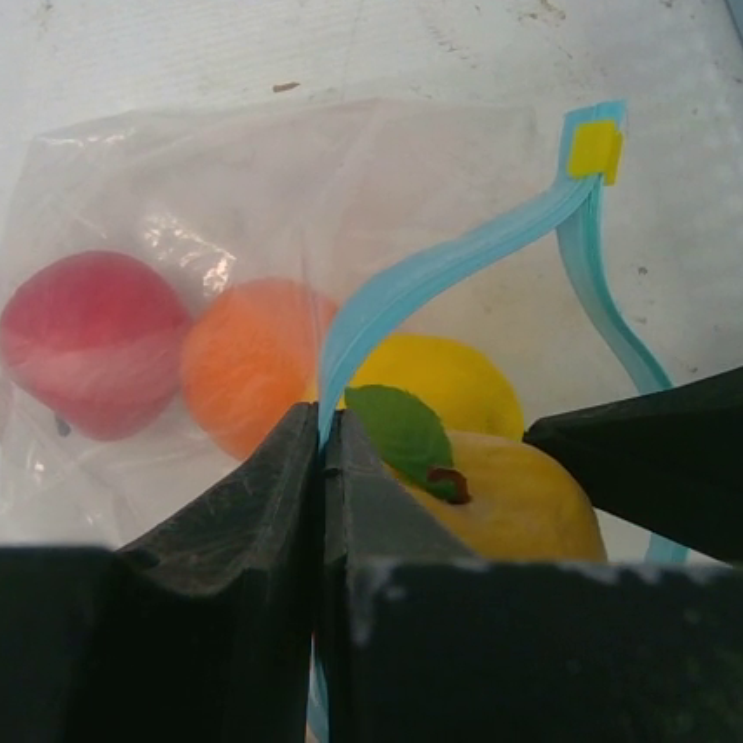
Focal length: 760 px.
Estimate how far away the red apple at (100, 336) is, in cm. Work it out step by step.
Actual size: about 6.7 cm
Opposite edges: (47, 405), (153, 269)
Apparent size = sqrt((153 - 47)^2 + (405 - 269)^2) = 172 px
Depth = focal length * actual size / apparent size = 760 * 6.7 / 172 = 29.6 cm
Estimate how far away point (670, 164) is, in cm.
33.8
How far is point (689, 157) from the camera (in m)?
0.338
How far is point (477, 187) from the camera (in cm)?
34.5
